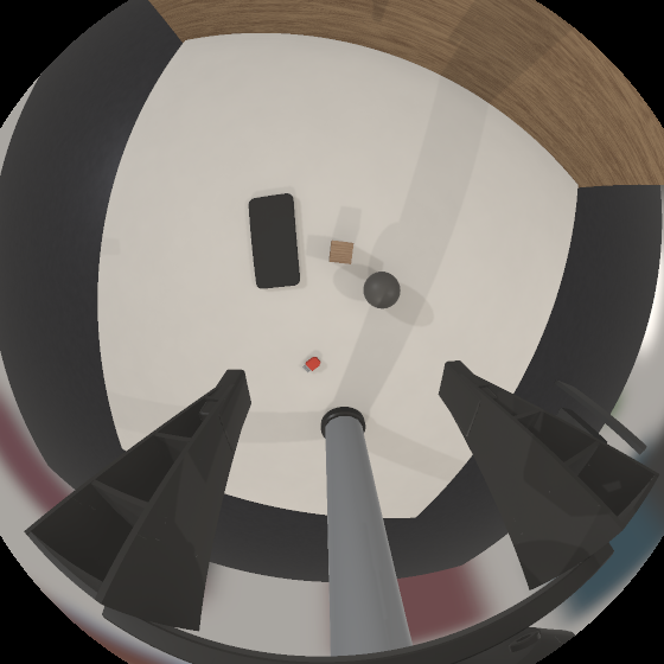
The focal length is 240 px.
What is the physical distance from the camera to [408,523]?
1781 mm

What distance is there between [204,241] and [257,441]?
1.381 ft

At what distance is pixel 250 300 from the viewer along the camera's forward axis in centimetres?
38.4

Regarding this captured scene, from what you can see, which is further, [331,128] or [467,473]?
[467,473]

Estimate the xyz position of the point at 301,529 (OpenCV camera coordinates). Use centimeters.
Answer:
(-28.2, 183.9, 172.0)

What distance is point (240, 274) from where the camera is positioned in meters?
0.369

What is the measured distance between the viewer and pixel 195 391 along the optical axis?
0.438 metres

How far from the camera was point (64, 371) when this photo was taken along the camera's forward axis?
3.688ft

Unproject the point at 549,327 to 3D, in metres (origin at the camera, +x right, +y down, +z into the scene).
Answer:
(1.453, -0.028, 1.157)

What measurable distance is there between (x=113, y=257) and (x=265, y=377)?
0.413 metres

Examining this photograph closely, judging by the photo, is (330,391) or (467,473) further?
(467,473)

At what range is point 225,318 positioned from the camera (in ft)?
1.285

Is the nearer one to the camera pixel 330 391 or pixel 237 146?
pixel 237 146

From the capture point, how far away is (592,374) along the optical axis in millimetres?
1354

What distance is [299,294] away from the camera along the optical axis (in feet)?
1.262

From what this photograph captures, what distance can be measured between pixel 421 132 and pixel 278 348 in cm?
46.1

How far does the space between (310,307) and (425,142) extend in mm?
355
